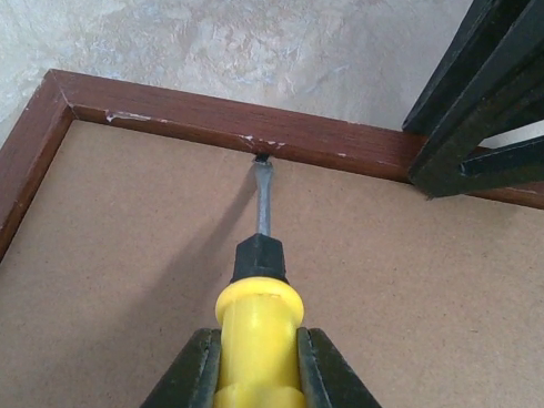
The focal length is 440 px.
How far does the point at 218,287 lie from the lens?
5.43 inches

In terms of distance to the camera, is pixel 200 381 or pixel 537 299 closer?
pixel 200 381

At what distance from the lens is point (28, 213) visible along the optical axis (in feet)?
0.486

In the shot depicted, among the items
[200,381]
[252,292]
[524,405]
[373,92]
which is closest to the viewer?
[200,381]

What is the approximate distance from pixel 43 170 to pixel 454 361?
15.1 cm

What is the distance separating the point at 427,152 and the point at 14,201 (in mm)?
136

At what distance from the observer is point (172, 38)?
0.191m

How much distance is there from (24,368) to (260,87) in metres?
0.132

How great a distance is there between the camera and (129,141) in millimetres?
161

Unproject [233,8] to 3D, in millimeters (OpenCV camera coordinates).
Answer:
(-18, -91, 201)

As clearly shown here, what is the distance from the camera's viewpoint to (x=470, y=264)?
14.3 cm

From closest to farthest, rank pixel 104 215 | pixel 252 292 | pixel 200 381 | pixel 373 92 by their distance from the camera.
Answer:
pixel 200 381 → pixel 252 292 → pixel 104 215 → pixel 373 92

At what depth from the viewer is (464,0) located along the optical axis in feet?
0.677

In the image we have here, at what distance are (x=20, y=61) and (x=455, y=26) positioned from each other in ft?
0.640

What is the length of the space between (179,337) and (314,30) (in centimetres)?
14.3

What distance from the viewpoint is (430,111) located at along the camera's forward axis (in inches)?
5.77

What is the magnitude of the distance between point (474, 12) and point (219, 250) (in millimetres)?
106

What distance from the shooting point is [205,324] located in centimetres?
13.3

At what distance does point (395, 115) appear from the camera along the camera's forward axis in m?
0.175

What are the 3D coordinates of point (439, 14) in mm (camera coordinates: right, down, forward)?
(77, -87, 201)

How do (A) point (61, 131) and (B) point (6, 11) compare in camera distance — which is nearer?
(A) point (61, 131)

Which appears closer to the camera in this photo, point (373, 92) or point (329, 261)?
point (329, 261)

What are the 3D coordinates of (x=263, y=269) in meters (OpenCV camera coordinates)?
(-0.002, 0.015, 0.096)
